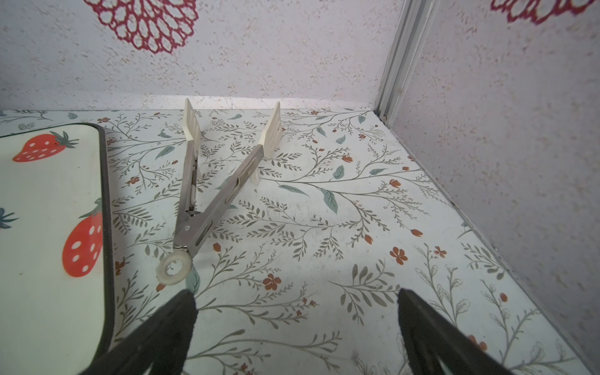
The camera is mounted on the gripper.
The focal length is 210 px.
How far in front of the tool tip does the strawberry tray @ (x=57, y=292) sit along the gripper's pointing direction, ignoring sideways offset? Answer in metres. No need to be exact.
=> 0.05 metres forward.
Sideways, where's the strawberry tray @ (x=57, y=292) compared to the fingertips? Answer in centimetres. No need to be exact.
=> 19 centimetres left, approximately.
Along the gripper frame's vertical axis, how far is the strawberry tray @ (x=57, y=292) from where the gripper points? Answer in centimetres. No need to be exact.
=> Move the gripper 6 centimetres down.
